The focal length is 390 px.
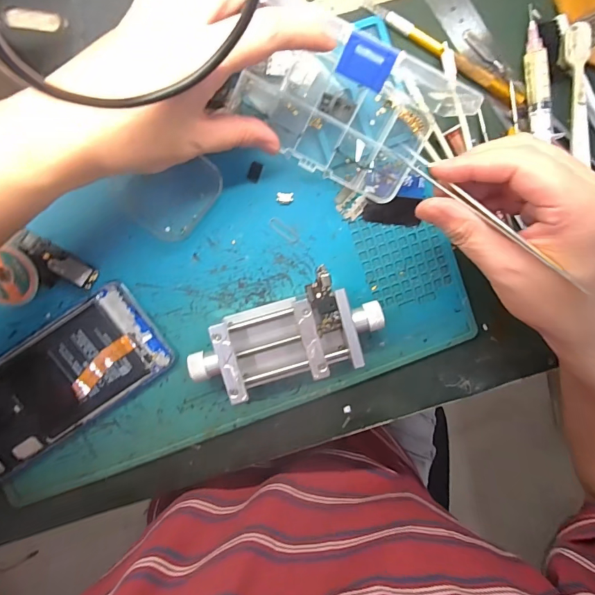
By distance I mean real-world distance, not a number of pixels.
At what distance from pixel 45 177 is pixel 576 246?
253 mm

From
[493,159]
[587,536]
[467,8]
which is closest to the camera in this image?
[493,159]

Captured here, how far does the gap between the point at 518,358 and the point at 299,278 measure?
0.187 metres

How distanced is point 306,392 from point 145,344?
0.126 m

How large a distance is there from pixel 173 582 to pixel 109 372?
0.460 feet

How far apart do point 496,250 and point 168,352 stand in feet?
0.746

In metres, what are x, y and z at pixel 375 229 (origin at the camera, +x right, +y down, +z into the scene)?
(0.059, -0.051, 0.290)

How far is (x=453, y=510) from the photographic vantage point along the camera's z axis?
3.753 feet

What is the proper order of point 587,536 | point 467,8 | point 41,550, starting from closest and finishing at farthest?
1. point 467,8
2. point 587,536
3. point 41,550

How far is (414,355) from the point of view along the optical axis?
30.4 cm

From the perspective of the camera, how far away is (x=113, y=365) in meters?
0.283

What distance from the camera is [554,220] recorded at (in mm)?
187

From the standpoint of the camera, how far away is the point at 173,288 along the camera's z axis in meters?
0.287

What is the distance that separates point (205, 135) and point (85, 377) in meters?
0.191

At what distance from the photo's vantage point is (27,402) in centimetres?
28.5

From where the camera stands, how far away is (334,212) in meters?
0.286

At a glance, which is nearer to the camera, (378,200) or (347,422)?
(378,200)

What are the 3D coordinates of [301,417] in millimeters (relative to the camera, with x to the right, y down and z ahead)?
(3, 95, 312)

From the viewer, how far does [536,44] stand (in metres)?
0.268

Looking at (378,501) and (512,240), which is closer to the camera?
(512,240)

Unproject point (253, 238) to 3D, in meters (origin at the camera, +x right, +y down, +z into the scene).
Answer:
(-0.032, -0.044, 0.285)

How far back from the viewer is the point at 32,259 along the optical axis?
26.6 centimetres

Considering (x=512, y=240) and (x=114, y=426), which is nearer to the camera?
(x=512, y=240)
